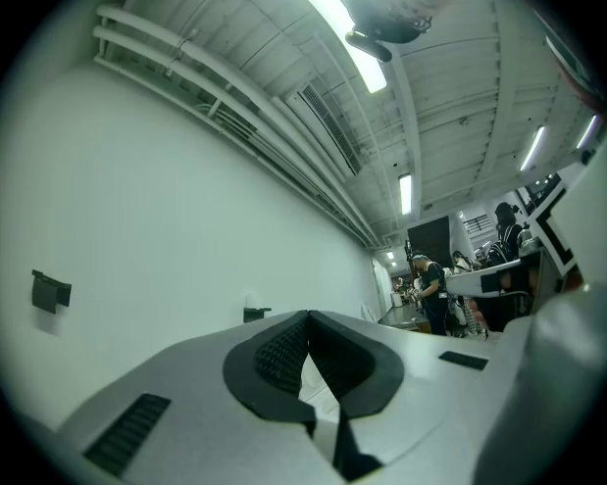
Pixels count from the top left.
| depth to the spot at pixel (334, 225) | 2.87m. |
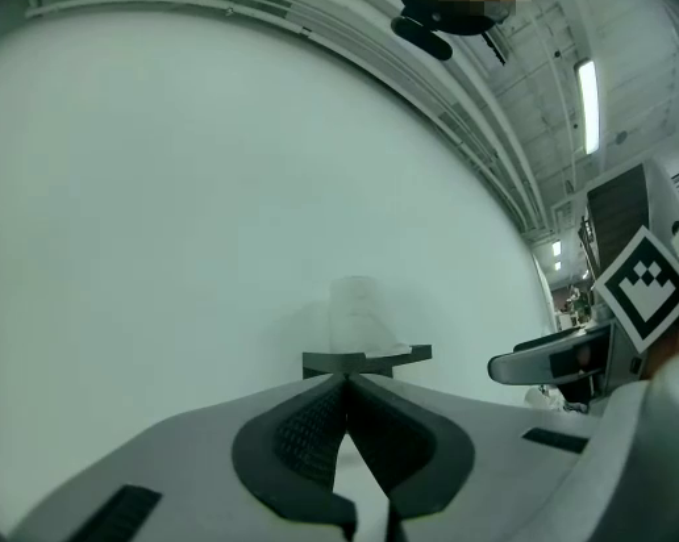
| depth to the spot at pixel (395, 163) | 0.66m. |
